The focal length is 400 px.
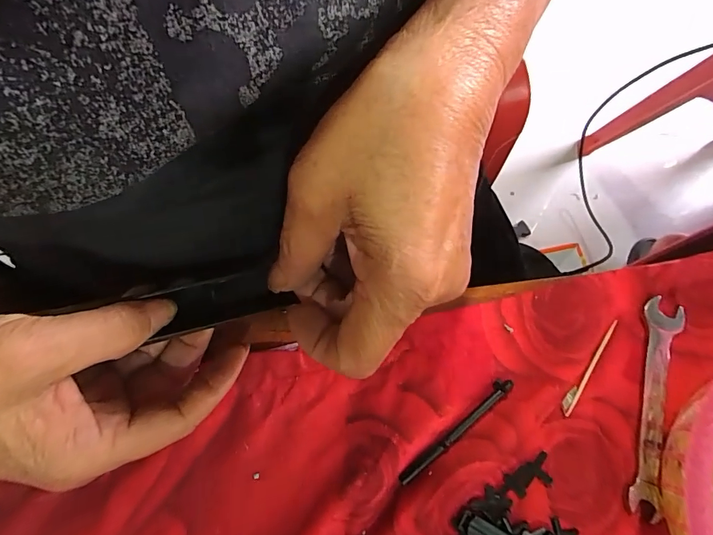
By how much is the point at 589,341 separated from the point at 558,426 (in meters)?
0.05

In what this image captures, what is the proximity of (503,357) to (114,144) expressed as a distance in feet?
0.71

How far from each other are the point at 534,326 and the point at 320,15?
0.637 ft

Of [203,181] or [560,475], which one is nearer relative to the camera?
[203,181]

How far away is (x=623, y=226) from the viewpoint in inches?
31.73

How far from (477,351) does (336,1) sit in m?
0.18

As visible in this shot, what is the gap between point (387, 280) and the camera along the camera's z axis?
135 millimetres

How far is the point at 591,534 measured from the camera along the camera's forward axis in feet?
0.68

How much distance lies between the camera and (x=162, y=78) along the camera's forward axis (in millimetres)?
144

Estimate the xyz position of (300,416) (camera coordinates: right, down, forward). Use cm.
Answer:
(-3.1, 8.3, 22.3)

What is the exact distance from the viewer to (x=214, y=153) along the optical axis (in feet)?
0.60

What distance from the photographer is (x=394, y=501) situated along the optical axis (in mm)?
209

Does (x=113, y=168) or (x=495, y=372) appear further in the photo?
(x=495, y=372)

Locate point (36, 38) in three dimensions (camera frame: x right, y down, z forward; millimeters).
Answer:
(-96, -69, 121)

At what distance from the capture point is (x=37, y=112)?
13.4 cm

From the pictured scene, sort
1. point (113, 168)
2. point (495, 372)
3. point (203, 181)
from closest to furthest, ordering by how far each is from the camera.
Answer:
point (113, 168)
point (203, 181)
point (495, 372)

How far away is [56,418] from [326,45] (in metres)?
0.18

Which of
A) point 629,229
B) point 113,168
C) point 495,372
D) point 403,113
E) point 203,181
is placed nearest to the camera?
point 403,113

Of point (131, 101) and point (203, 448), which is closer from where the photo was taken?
point (131, 101)

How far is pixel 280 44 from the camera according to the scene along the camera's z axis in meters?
0.16

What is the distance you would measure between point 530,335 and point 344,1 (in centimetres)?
19.4

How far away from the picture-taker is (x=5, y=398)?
138mm

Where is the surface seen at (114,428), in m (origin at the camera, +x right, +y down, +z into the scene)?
(-0.100, 0.067, 0.166)
